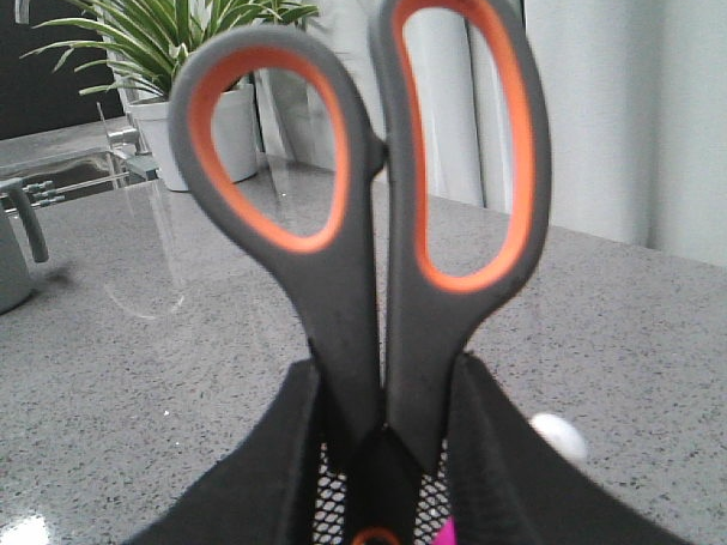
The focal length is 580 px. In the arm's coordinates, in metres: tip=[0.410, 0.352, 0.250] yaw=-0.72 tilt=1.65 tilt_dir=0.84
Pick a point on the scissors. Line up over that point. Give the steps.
Scissors: at (440, 425)
Going straight down, the gripper lands at: (391, 404)
Offset right in the image ≈ 0.009 m
Offset up in the image ≈ -0.012 m
Image right, in the arm's axes = (cos(yaw), sin(yaw)) = (cos(-0.72), sin(-0.72)) = (0.752, -0.659)
Image up, in the arm's axes = (-sin(yaw), cos(yaw)) = (0.659, 0.752)
Move = offset right × image right + offset up × image up = 0.009 × (0.752, -0.659) + (-0.012) × (0.659, 0.752) = (-0.001, -0.015) m
Goal = tip + move = (0.410, 0.352) + (-0.001, -0.015) = (0.409, 0.337) m
Distance to move = √((-0.001)² + (-0.015)²) = 0.015 m
Lined up before the move (within 0.02 m)? 0.015 < 0.02, so yes
